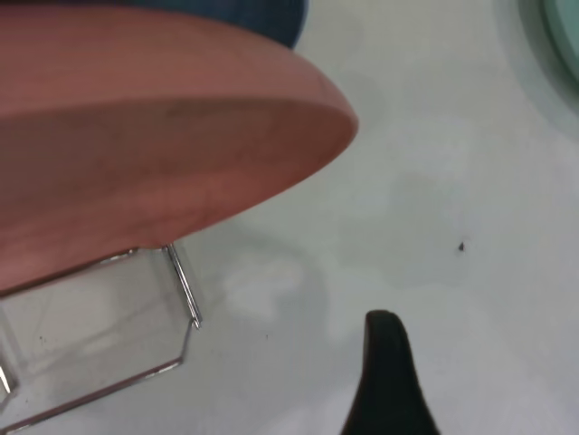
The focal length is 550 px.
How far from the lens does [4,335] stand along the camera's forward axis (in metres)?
0.245

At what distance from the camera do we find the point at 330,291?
0.942 feet

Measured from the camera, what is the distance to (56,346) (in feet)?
0.822

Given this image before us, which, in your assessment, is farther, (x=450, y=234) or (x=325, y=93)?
(x=450, y=234)

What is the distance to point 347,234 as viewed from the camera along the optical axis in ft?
0.958

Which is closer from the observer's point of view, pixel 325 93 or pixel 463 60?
pixel 325 93

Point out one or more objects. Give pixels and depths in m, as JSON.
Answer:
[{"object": "rack", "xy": [181, 299], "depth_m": 0.266}]

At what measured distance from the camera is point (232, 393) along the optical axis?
270mm

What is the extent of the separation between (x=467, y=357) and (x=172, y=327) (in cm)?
15.9

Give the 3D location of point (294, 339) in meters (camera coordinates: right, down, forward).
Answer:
(-0.001, 0.058, 0.280)

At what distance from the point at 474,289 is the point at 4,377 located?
0.237 metres

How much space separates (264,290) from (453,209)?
116 mm

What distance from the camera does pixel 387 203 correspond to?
29.9cm

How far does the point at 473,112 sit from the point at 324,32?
0.316 feet

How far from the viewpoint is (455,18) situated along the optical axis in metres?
0.318

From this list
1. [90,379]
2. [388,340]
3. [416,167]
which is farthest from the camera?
[416,167]

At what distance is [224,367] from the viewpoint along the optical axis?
0.270 metres

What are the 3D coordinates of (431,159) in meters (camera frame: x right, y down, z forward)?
(0.076, -0.036, 0.308)
